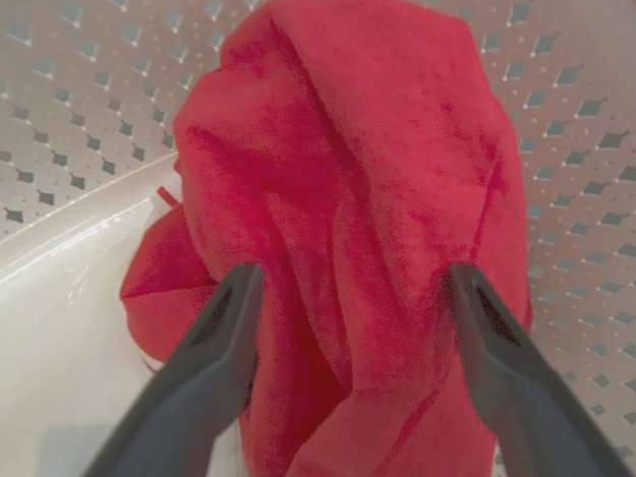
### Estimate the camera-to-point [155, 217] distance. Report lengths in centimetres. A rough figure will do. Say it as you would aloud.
twenty-two centimetres

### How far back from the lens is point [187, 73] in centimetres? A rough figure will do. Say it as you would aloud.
eighteen centimetres

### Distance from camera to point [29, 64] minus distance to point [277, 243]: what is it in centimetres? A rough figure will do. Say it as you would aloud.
two centimetres

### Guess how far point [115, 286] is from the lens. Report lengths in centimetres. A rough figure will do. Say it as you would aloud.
twenty-one centimetres

